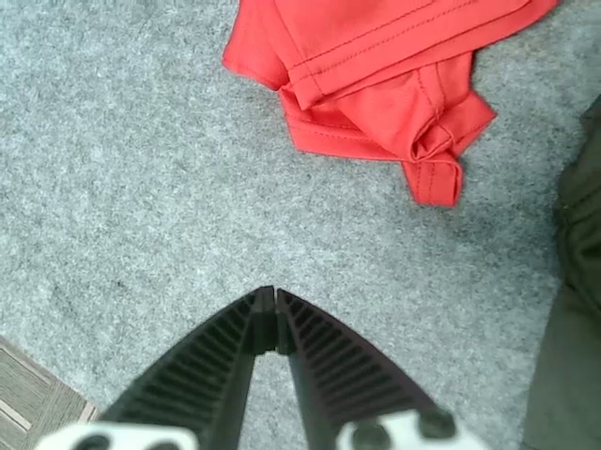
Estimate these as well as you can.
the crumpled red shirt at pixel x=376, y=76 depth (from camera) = 18.9 cm
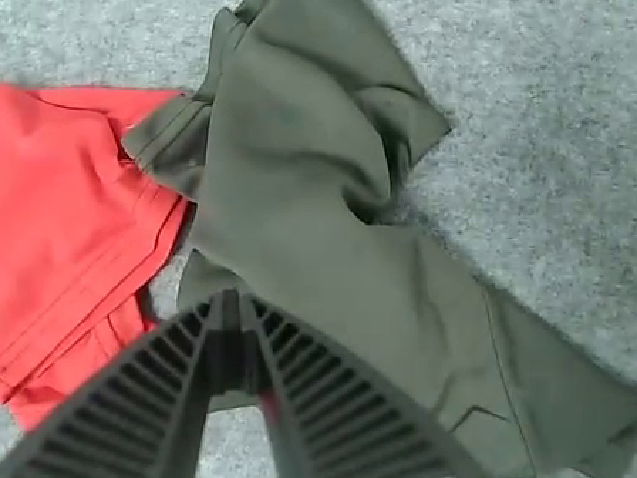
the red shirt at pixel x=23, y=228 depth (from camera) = 31.9 cm
